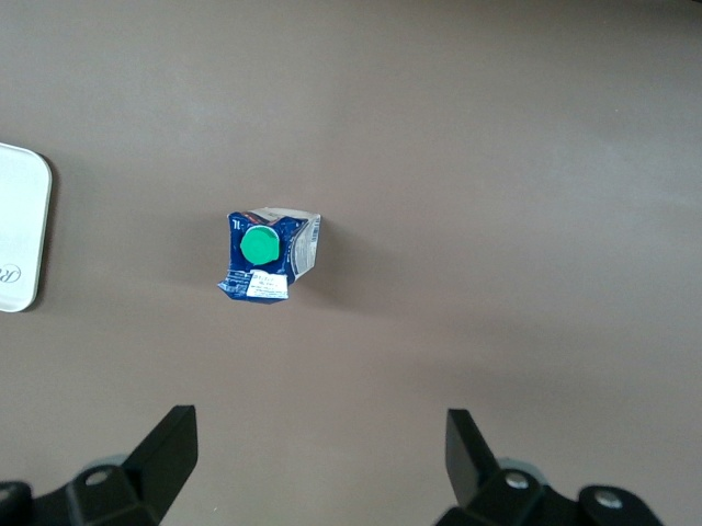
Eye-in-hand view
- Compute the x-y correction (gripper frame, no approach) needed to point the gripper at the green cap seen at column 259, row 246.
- 6.9 centimeters to the left, then 5.2 centimeters up
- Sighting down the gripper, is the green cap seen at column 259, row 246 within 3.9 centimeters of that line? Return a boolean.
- false
